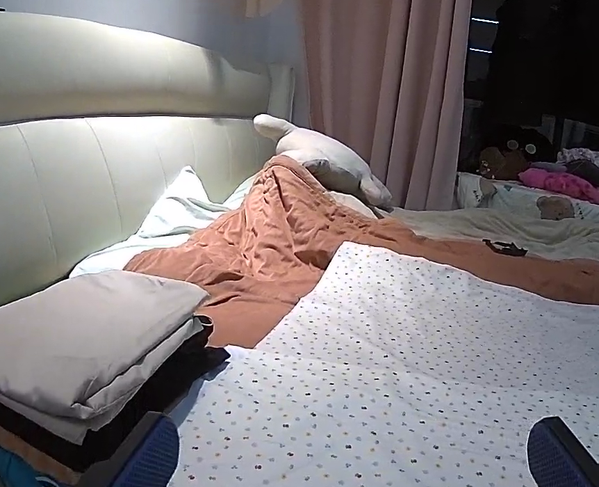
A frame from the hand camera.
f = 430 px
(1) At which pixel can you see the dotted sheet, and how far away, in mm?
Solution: (456, 381), 623 millimeters
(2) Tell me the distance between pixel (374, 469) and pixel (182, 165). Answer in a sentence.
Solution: They're about 1063 millimeters apart.
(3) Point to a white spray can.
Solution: This image doesn't seem to have a white spray can in it.
